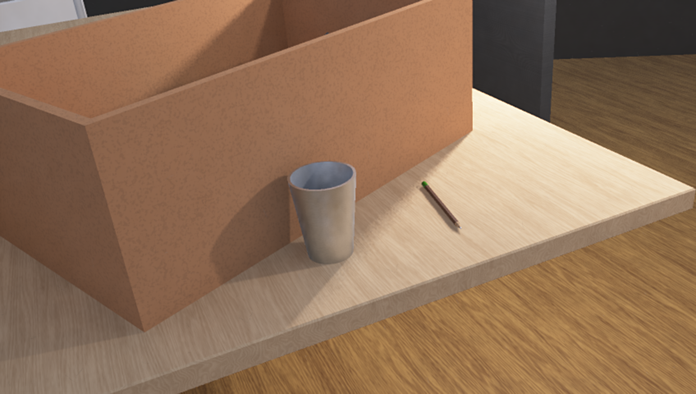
A straight line from the spot at [547, 269] to the cup near [325, 208] would be 154 cm long.
The camera's distance to the spot at [614, 256] is greater than its distance to the pencil near [441, 204] by 129 cm.
Comparing how far the spot at [547, 269] and the cup near [325, 208] are from the camera, the nearer is the cup near [325, 208].
From the lens, the spot at [637, 382] is about 163 cm away.
From where the picture was taken, the spot at [84, 285] is about 73 cm away.
